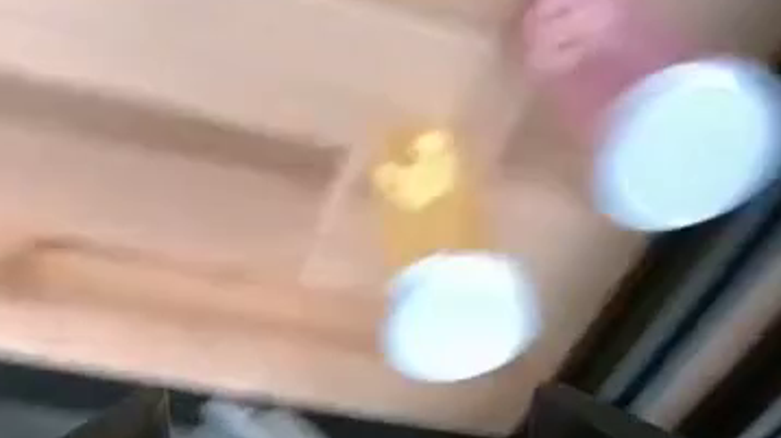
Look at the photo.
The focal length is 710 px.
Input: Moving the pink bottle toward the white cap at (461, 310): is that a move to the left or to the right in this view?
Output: left
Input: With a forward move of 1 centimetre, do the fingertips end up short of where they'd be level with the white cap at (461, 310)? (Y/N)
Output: Y.
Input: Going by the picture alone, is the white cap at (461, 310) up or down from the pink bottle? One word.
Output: down
